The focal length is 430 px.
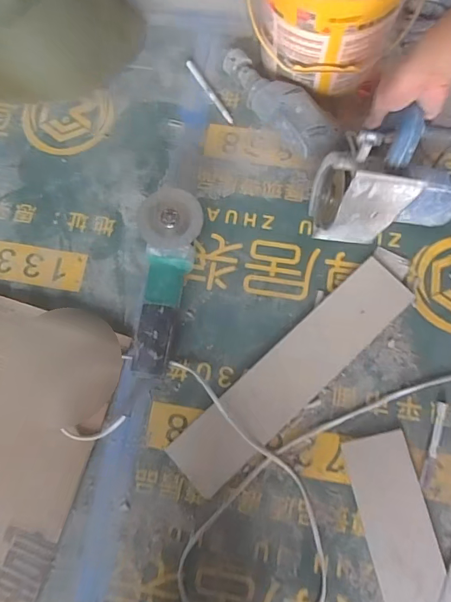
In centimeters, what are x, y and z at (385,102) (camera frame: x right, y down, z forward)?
(19.7, -24.5, 53.1)

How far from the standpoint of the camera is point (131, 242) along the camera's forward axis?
0.72 metres

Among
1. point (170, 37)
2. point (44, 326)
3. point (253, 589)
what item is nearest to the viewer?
point (253, 589)

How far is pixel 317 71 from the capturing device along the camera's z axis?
0.69 m

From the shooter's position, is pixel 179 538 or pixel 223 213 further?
pixel 223 213

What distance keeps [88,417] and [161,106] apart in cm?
54.6

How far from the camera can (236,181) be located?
73.9cm

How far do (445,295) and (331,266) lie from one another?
0.595 feet

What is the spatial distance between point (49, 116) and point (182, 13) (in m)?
0.33

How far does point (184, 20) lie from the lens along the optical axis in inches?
32.32

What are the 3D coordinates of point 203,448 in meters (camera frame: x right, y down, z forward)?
(-0.032, 0.218, 0.633)

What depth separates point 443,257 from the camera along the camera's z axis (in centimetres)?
69.4

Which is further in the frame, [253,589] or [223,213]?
[223,213]

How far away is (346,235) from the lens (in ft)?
2.23

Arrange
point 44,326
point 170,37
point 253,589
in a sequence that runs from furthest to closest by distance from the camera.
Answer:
point 170,37, point 44,326, point 253,589

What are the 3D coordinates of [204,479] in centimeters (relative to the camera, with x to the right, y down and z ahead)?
(-3.1, 25.7, 61.7)

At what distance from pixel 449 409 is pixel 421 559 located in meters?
0.21

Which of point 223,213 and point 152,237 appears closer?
point 152,237

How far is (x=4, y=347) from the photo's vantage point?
0.67m

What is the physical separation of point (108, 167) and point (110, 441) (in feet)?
1.50

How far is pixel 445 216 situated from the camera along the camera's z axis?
2.077 feet

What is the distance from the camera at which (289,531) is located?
2.007ft

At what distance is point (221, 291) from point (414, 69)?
0.39 meters
